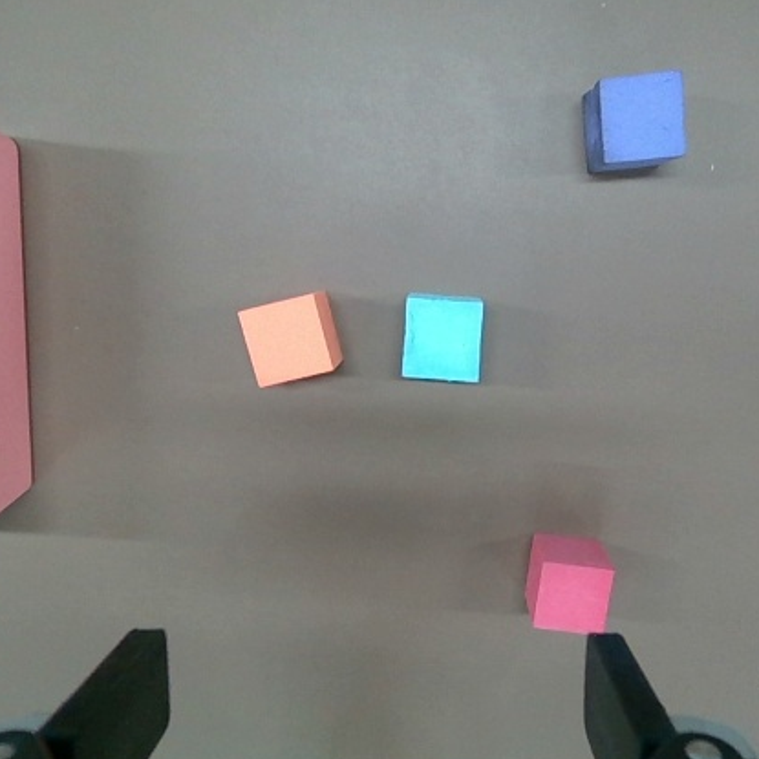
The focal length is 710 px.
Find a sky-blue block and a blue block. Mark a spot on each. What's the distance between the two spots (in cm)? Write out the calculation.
Sky-blue block: pixel (445, 326), depth ≈ 52.9 cm
Blue block: pixel (631, 112), depth ≈ 50.3 cm
Offset in the image plane ≈ 20.1 cm
Depth offset = 52.9 - 50.3 = 2.6 cm
Total distance = sqrt(offset in the image plane^2 + depth offset^2) = sqrt(20.1^2 + 2.6^2) = 20.3 cm
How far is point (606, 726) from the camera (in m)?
0.131
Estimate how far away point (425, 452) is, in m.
0.615
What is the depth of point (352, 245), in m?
0.583
